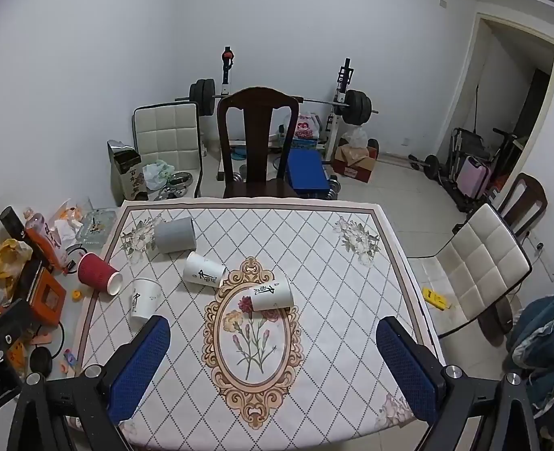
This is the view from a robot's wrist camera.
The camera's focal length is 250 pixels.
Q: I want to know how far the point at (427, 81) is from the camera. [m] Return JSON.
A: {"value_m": 2.01}
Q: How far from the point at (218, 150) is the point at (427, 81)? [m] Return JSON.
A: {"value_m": 2.41}
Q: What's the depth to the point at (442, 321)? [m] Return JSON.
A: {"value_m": 0.85}
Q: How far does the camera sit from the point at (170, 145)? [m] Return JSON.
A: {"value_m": 1.34}
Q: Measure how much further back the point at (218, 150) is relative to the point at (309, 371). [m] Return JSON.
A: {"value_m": 1.98}
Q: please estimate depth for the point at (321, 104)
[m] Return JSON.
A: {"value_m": 2.23}
